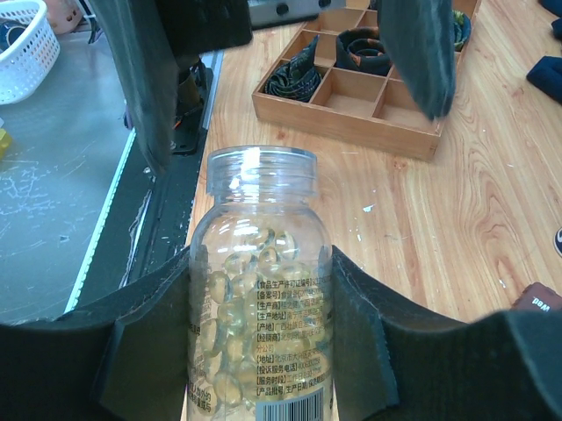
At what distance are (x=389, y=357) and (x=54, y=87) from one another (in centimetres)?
76.7

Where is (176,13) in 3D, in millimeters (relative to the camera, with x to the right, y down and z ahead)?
(-44, -84, 145)

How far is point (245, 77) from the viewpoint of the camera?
592 millimetres

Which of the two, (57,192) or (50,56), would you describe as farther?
(50,56)

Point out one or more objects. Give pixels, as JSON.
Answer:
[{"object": "clear plastic pill bottle", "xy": [261, 263]}]

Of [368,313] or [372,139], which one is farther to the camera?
[372,139]

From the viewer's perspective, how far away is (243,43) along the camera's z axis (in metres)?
0.159

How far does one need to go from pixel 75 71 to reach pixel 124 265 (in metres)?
0.464

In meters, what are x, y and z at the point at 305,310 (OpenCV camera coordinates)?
(0.008, 0.029, 0.098)

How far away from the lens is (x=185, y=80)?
1.619 feet

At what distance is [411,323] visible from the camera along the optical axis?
65 mm

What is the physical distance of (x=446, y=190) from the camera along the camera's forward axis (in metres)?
0.419

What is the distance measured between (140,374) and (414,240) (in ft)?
1.192

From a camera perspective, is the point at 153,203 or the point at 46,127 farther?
the point at 46,127

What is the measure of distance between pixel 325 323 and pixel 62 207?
48.8cm

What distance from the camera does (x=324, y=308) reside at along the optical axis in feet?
0.340

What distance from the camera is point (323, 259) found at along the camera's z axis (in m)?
0.106

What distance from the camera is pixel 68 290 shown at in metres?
0.403
